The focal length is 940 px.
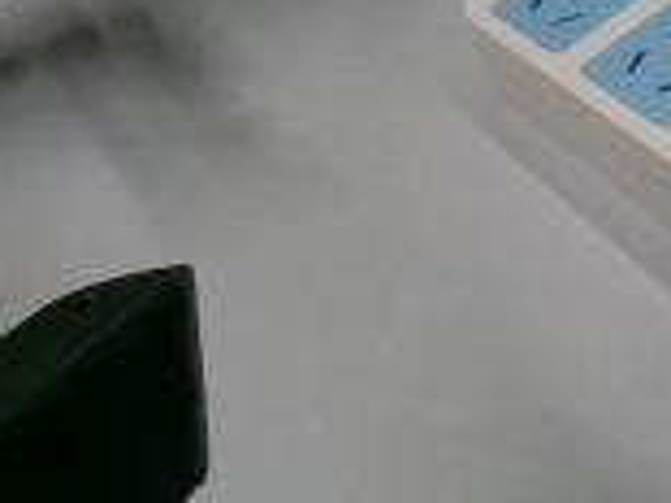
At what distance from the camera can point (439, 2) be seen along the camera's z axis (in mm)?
315

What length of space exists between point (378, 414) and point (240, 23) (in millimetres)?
198

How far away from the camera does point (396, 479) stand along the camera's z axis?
7.98 inches

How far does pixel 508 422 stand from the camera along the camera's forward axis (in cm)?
19.8

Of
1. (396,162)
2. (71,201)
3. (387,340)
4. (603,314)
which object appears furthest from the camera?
(71,201)

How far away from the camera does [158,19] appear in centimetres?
39.8

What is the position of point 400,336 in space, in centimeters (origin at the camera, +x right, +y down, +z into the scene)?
(1.6, 2.0, 22.8)

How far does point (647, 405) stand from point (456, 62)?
0.458ft

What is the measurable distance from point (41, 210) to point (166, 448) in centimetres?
26.4

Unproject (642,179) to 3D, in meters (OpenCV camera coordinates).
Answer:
(0.069, -0.016, 0.204)

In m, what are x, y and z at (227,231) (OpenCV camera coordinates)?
(-0.029, -0.006, 0.286)

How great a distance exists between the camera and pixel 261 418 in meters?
0.233

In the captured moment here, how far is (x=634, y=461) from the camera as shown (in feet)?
0.583

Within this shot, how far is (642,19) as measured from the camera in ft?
0.703

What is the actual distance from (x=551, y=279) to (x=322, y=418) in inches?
2.43

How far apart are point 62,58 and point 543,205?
24.7cm

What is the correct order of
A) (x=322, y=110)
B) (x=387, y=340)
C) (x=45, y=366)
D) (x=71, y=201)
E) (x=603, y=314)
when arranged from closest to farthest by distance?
1. (x=45, y=366)
2. (x=603, y=314)
3. (x=387, y=340)
4. (x=322, y=110)
5. (x=71, y=201)

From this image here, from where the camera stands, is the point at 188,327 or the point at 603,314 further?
the point at 603,314

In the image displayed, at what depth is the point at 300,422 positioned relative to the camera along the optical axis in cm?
22.5

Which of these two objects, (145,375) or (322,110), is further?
(322,110)

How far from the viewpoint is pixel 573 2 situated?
0.230 metres

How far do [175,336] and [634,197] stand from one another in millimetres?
151

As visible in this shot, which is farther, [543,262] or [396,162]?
[396,162]
